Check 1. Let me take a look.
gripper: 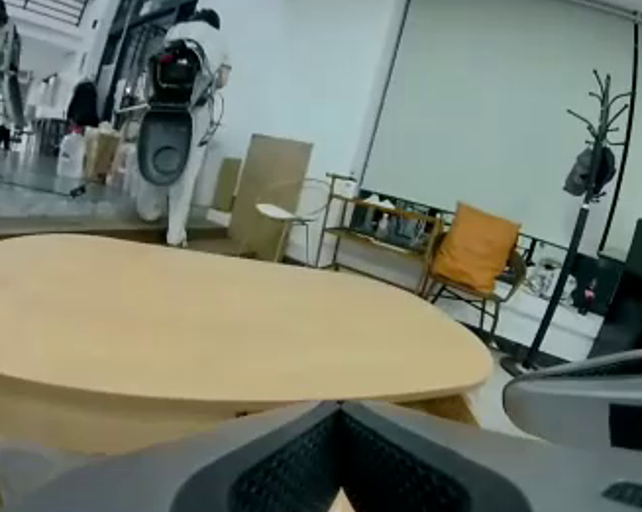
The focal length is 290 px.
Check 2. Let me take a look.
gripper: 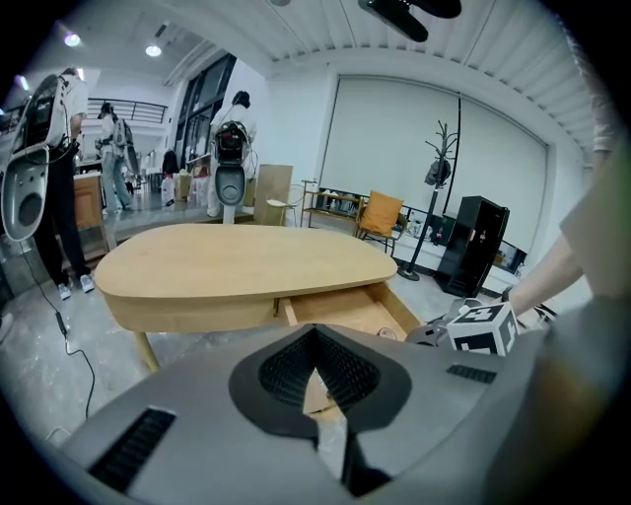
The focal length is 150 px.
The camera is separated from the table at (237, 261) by 1.1 feet.
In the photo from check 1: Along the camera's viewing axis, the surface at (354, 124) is 6.7 feet out.
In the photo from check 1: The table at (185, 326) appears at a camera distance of 1.3 feet.
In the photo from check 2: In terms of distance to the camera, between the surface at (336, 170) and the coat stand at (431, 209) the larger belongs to the surface at (336, 170).
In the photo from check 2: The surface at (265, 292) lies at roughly 0.9 feet from the camera.
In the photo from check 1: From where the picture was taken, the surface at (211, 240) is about 7.5 feet away.
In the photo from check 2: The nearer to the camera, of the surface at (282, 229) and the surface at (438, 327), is the surface at (438, 327).
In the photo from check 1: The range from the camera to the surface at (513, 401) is 0.4 feet.
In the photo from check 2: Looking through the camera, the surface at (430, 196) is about 5.2 feet away.
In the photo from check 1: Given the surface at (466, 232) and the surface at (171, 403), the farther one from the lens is the surface at (466, 232).
